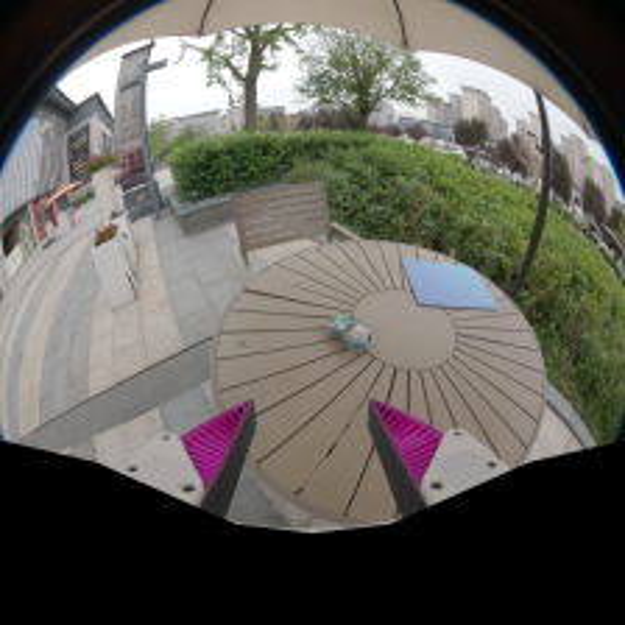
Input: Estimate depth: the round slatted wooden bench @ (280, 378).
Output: About 41.6 centimeters.
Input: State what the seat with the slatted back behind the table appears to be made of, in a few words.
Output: Wood or wood-like slats
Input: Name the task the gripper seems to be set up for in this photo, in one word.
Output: Manipulation
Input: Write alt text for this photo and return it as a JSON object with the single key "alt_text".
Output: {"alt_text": "Fisheye view of two gripper fingers with magenta inner surfaces over a round outdoor table holding a small rounded object and a flat blue rectangle, with a green hedge and paved walkway behind."}
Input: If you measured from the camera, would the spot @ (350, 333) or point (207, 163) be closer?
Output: The spot @ (350, 333).
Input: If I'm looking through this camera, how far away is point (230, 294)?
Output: About 182.9 centimeters.
